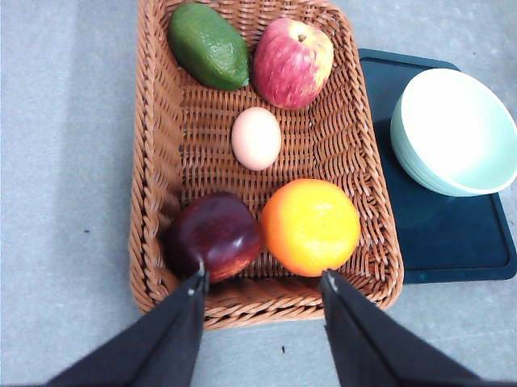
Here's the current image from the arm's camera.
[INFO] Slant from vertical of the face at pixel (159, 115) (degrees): 25°
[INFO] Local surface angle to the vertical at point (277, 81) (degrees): 13°
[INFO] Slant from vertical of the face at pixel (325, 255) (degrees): 53°
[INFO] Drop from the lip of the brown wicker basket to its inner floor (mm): 55 millimetres
